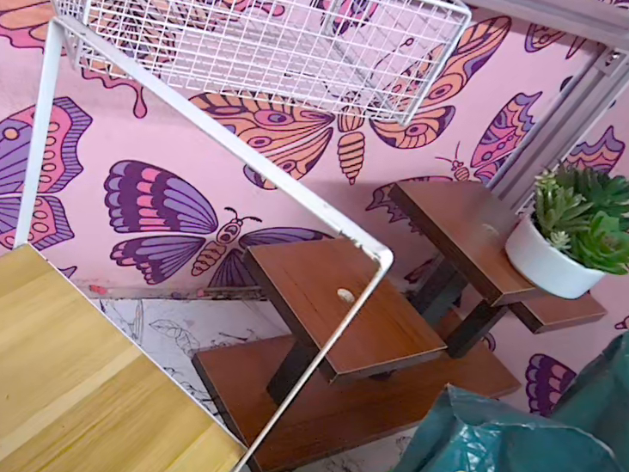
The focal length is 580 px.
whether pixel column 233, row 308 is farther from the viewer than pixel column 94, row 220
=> Yes
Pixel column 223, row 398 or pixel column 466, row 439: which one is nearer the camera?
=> Pixel column 466, row 439
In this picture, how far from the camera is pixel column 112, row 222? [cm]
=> 61.6 cm
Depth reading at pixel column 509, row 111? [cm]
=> 82.8 cm
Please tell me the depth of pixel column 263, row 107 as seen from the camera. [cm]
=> 63.2 cm
